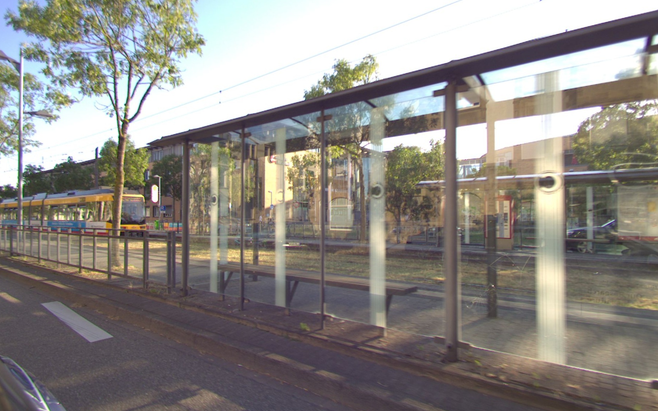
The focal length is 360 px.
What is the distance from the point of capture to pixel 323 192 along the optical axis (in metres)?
3.81

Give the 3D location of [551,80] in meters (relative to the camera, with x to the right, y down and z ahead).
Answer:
(1.62, -0.89, 2.68)

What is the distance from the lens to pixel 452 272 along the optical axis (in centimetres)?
975

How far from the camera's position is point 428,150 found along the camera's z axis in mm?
25594

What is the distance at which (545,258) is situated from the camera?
267 cm

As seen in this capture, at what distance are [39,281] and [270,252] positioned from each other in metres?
8.92

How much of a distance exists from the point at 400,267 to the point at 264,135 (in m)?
6.29

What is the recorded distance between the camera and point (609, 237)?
13465 millimetres

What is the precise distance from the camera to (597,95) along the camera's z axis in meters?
3.73

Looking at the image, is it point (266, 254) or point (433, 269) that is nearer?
point (433, 269)

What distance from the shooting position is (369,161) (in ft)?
11.6

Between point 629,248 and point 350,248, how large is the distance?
30.2ft

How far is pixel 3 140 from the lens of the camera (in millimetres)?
16162

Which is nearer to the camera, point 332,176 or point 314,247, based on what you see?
point 332,176

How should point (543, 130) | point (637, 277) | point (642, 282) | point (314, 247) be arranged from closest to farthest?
point (543, 130)
point (642, 282)
point (637, 277)
point (314, 247)

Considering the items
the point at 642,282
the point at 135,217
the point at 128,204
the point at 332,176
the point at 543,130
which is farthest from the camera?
the point at 128,204

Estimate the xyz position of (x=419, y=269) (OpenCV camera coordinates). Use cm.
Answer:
(253, 175, 1018)

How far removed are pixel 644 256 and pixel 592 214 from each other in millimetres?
2095

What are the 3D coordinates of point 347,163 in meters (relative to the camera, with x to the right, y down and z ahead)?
(3.34, -7.45, 66.54)

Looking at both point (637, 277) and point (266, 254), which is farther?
point (266, 254)

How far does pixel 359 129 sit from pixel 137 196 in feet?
70.5

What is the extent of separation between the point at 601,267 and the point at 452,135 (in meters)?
9.41

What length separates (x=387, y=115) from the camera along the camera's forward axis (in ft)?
11.4
